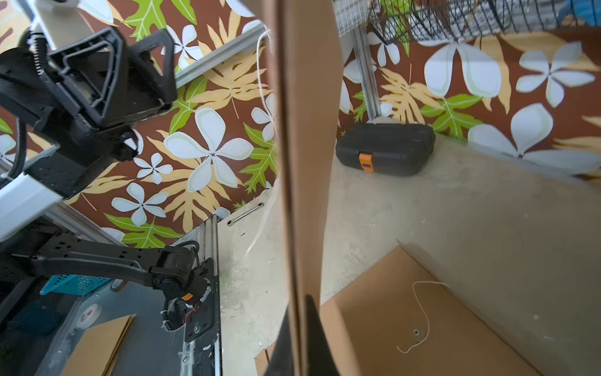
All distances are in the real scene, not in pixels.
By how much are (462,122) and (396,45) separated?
10.67 inches

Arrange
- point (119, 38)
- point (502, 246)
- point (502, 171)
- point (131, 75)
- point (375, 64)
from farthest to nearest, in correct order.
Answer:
point (375, 64), point (502, 171), point (502, 246), point (131, 75), point (119, 38)

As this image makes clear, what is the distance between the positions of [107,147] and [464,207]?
0.588 m

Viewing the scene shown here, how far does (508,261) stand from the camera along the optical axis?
1.095ft

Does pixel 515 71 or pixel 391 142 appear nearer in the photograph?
pixel 515 71

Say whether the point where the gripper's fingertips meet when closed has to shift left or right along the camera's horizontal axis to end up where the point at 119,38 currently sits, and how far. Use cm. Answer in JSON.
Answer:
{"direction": "left", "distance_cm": 16.6}

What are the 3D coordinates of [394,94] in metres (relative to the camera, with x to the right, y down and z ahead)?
(0.324, -0.295, 0.715)

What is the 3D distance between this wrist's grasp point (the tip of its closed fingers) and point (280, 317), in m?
0.384

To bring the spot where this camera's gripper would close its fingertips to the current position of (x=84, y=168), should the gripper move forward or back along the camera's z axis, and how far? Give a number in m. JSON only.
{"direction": "forward", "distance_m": 0.150}

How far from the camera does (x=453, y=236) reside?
0.394 meters

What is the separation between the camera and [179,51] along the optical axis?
555mm

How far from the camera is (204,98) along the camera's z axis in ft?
2.052

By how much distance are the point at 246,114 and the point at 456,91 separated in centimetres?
58.6

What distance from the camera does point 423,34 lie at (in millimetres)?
508

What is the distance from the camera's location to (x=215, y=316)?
0.492m

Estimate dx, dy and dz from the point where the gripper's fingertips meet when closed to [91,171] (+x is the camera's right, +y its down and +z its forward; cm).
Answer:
(-24.9, -6.9, 15.7)

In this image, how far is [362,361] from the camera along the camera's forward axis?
322 millimetres

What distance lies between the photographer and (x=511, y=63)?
39.4cm

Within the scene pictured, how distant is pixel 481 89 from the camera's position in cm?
46.5

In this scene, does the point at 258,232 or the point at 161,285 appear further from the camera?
the point at 258,232

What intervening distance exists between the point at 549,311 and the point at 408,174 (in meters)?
0.317

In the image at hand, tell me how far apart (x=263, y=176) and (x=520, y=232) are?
2.288ft

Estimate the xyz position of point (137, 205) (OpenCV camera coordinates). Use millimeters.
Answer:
(-527, 55, 687)

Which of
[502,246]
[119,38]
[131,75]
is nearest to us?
[119,38]

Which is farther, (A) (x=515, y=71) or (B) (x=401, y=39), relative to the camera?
(B) (x=401, y=39)

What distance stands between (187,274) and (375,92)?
0.811 metres

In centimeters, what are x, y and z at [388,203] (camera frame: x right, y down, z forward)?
(21.5, 3.6, 50.7)
